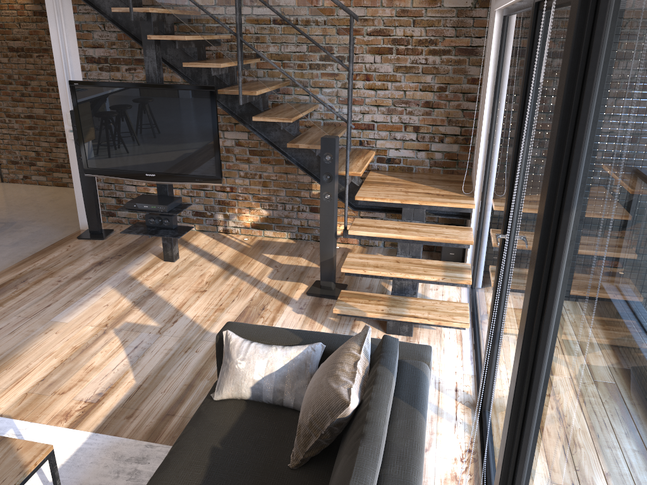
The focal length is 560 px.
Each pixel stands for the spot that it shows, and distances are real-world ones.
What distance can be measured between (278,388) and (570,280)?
1.37 m

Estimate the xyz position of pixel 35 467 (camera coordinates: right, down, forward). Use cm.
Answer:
(-110, 82, 213)

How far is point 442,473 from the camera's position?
259 centimetres

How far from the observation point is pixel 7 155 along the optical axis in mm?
7873

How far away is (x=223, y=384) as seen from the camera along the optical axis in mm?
2460

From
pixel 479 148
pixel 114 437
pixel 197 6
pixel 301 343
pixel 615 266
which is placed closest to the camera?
pixel 615 266

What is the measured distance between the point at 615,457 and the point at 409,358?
1.46 metres

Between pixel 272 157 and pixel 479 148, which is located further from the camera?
pixel 272 157

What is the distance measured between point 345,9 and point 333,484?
2.98 metres

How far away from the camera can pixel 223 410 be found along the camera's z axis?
2.40m

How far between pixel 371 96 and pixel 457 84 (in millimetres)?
719

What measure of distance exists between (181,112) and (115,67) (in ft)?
4.81

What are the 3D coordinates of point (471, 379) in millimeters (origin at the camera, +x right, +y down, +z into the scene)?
(871, 757, 3294)

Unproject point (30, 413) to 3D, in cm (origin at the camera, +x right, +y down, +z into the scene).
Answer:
(-155, 86, 295)

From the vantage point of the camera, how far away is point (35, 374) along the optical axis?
3.29 m

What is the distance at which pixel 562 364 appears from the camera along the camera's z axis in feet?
4.67

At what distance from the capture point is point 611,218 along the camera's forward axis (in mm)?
1136

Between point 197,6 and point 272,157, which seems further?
point 272,157

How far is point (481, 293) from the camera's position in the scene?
3683 mm

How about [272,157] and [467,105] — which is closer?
[467,105]

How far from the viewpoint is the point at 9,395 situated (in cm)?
309

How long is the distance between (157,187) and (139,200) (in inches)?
8.4

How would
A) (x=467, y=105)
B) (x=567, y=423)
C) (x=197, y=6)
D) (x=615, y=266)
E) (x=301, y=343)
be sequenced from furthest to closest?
(x=467, y=105) → (x=197, y=6) → (x=301, y=343) → (x=567, y=423) → (x=615, y=266)
